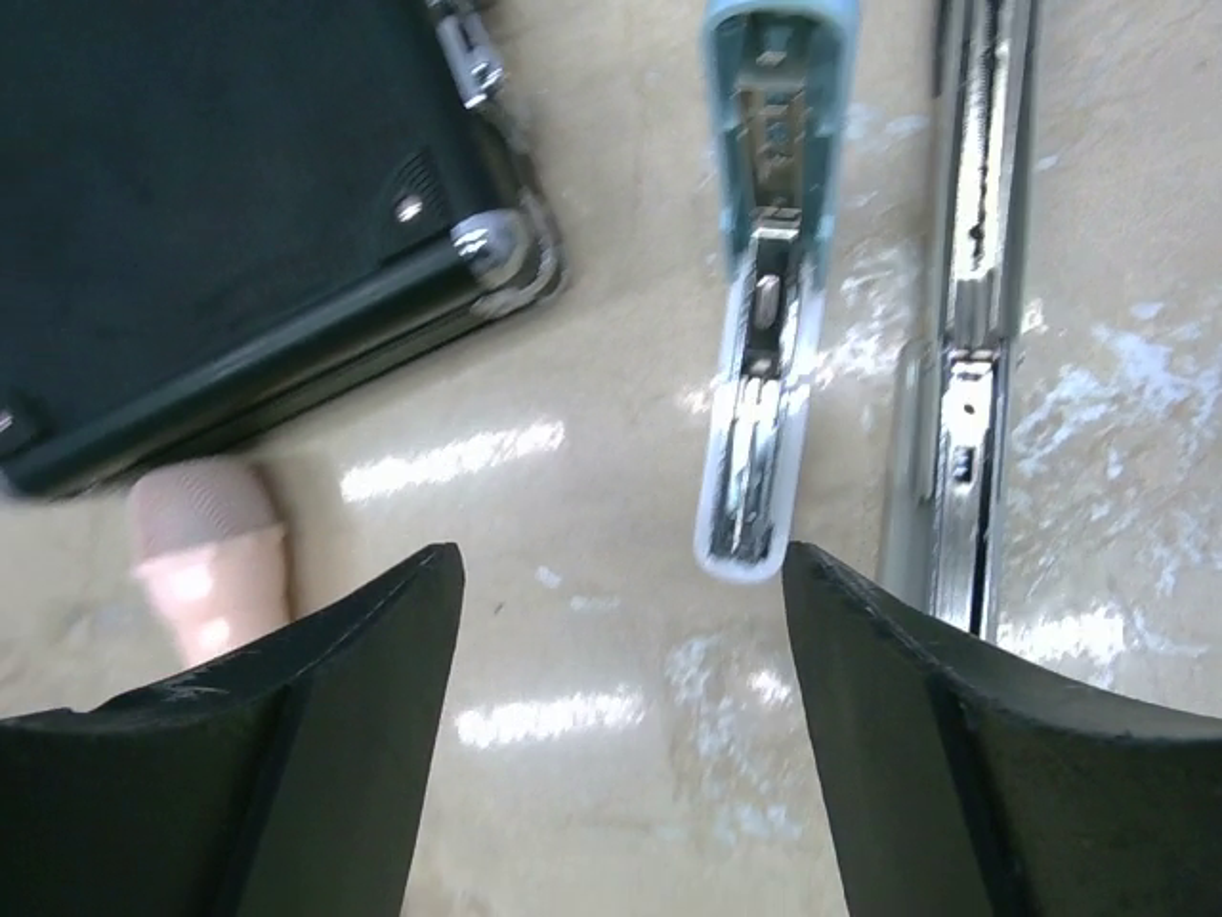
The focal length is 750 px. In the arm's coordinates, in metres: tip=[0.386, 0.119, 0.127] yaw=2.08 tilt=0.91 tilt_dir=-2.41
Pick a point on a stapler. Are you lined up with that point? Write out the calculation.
Stapler: at (739, 524)
Spot straight below the gripper: (709, 523)
Gap right in the image ~ 0.010 m
Gap up in the image ~ 0.000 m
Image right, in the arm's axes = (cos(yaw), sin(yaw)) = (cos(2.08), sin(2.08)) = (-0.487, 0.873)
Image up, in the arm's axes = (-sin(yaw), cos(yaw)) = (-0.873, -0.487)
Move = gap right * image right + gap up * image up = 0.010 * (-0.487, 0.873) + 0.000 * (-0.873, -0.487) = (-0.005, 0.009) m
Goal = tip + move = (0.386, 0.119) + (-0.005, 0.009) = (0.381, 0.128) m
Length of the move = sqrt((-0.005)**2 + 0.009**2) = 0.010 m
Lined up (within 0.02 m)? 0.010 < 0.02, so yes
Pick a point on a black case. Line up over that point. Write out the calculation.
Black case: at (264, 199)
Spot straight below the gripper: (709, 523)
Gap right in the image ~ -0.117 m
Gap up in the image ~ 0.096 m
Image right, in the arm's axes = (cos(yaw), sin(yaw)) = (cos(2.08), sin(2.08)) = (-0.487, 0.873)
Image up, in the arm's axes = (-sin(yaw), cos(yaw)) = (-0.873, -0.487)
Move = gap right * image right + gap up * image up = -0.117 * (-0.487, 0.873) + 0.096 * (-0.873, -0.487) = (-0.027, -0.149) m
Goal = tip + move = (0.386, 0.119) + (-0.027, -0.149) = (0.359, -0.030) m
Length of the move = sqrt((-0.027)**2 + (-0.149)**2) = 0.151 m
Lined up before moving (within 0.02 m)? 0.151 >= 0.02, so no
